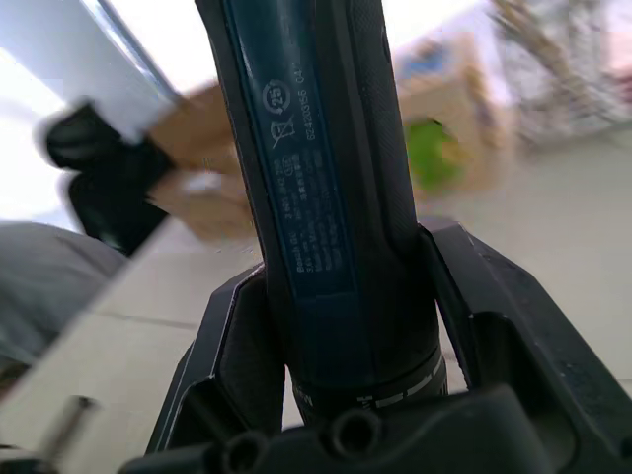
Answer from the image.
Query: the depth at point (460, 332) in cm? Format: JSON
Result: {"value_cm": 6.1}
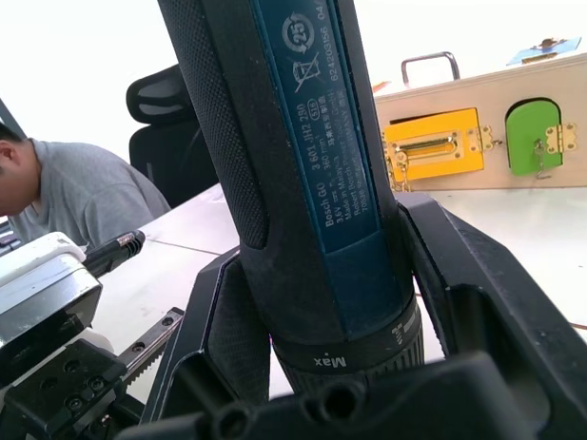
Query: the depth at point (256, 295) in cm? Format: JSON
Result: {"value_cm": 7.8}
